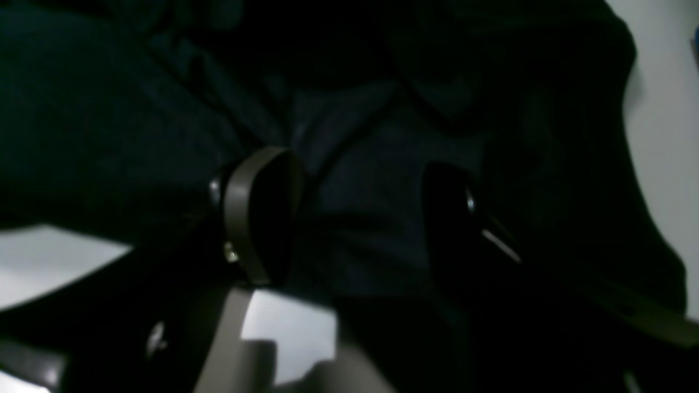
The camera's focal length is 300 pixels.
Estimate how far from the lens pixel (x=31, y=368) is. 39 millimeters.
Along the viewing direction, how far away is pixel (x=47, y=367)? 39 millimeters.
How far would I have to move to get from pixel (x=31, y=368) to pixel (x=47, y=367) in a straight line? 2 millimeters.
